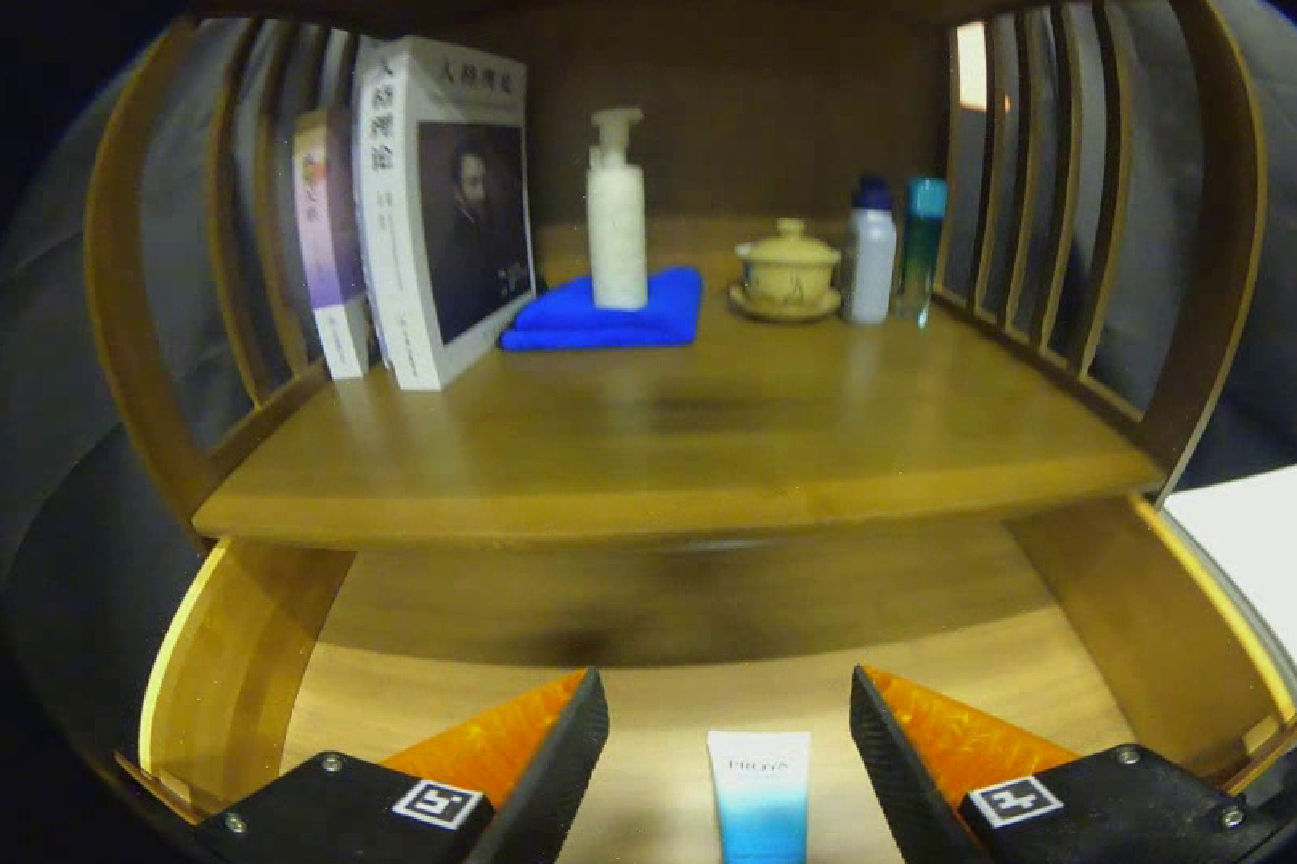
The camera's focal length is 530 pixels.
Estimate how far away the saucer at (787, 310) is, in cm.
41.0
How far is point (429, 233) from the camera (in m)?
0.250
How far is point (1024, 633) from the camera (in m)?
0.262
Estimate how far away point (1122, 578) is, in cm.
22.9
